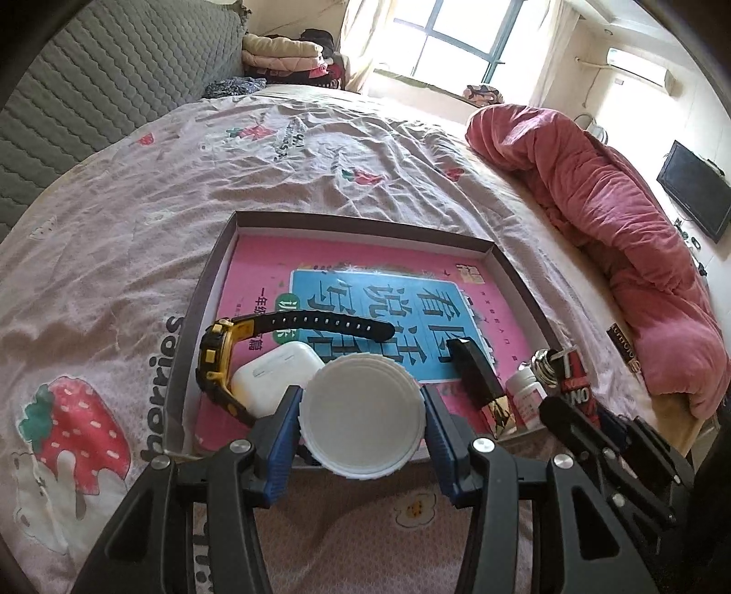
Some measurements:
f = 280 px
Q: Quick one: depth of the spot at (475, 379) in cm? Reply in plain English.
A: Estimated at 19.1 cm.
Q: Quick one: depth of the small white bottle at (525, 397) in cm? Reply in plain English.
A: I'd say 18.4 cm.
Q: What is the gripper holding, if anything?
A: The gripper is holding a round white lid-like object between its fingers.
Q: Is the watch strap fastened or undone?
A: The watch strap is undone.
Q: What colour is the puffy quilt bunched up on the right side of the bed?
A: The quilt is pink.
